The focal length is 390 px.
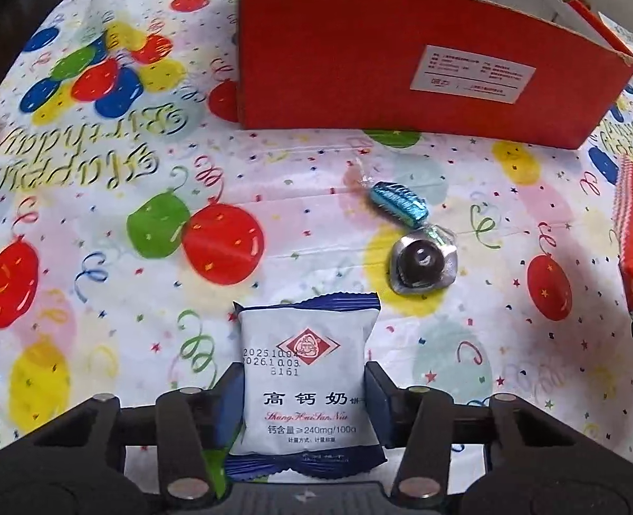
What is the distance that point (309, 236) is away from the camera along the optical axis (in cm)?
20.3

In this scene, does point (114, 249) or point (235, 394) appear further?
point (114, 249)

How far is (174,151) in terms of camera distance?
0.730 ft

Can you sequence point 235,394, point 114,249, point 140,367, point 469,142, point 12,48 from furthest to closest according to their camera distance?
1. point 12,48
2. point 469,142
3. point 114,249
4. point 140,367
5. point 235,394

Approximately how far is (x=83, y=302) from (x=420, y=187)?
19.8 cm

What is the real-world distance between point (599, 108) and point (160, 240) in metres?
0.321

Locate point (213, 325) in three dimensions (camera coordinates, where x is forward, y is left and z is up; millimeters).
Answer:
(175, 47, -31)

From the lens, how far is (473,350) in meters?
0.183

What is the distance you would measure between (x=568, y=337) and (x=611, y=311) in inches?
1.98

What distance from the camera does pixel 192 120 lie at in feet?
0.780

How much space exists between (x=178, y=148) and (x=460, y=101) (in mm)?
181

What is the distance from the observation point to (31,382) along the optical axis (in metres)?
0.147

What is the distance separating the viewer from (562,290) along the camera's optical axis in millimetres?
207

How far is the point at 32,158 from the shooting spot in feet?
0.697

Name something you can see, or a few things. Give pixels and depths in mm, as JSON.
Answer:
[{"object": "white-and-blue biscuit packet", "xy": [305, 375], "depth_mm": 147}, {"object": "bench", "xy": [97, 221], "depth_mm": 193}]

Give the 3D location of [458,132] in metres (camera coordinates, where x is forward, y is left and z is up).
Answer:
(0.259, -0.101, 0.089)

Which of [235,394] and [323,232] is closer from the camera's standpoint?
[235,394]

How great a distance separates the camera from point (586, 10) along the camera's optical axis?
0.735 ft
